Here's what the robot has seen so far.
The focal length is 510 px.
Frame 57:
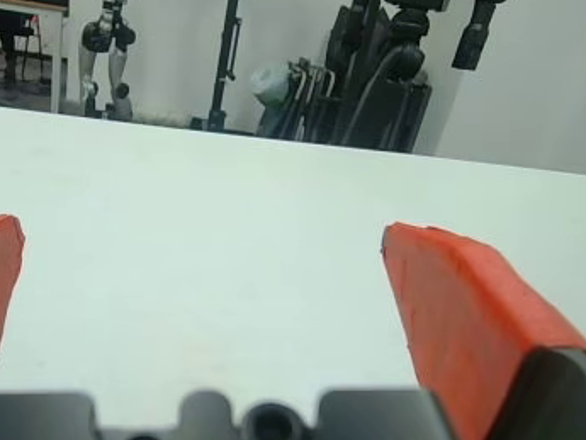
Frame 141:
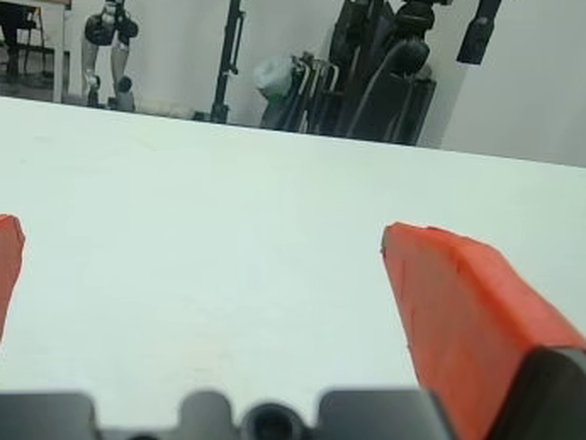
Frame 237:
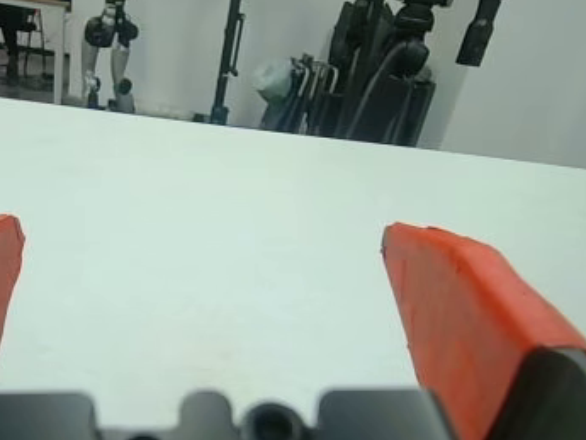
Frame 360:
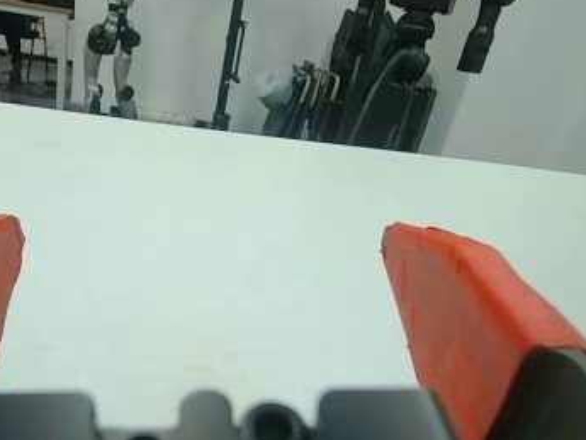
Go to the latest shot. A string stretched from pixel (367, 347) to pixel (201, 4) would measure 3.24 metres.
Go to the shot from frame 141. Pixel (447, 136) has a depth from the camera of 3.01 metres.
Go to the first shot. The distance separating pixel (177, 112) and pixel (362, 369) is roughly 3.26 metres.
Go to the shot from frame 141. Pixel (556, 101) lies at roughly 2.99 metres from the camera.
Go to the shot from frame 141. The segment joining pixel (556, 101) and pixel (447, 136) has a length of 0.55 metres.
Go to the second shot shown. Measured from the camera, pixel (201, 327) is 0.22 metres away.
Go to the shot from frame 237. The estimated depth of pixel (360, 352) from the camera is 0.24 metres.
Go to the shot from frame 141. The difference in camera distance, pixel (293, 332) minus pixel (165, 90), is -3.02 metres.
